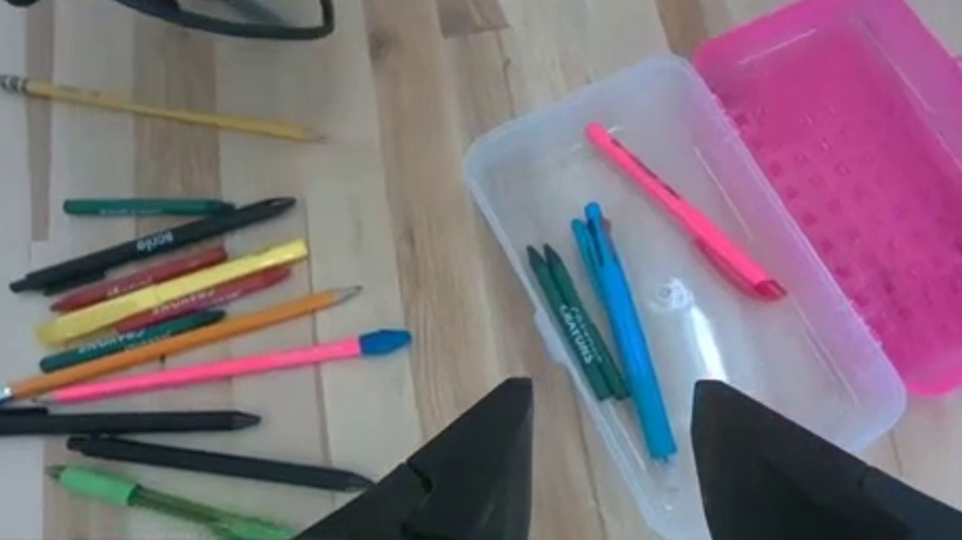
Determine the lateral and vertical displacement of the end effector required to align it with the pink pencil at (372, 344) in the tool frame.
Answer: 10.0 centimeters left and 9.0 centimeters down
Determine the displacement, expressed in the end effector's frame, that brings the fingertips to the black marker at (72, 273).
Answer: 25.3 centimeters left, 5.8 centimeters down and 22.8 centimeters forward
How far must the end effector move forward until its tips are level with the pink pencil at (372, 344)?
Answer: about 21.1 centimeters
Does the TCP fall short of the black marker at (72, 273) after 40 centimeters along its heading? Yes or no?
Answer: no
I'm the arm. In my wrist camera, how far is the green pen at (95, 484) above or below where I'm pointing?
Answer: 13.9 centimeters down
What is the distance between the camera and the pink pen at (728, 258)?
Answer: about 35.2 centimeters
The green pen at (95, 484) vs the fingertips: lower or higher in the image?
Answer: lower
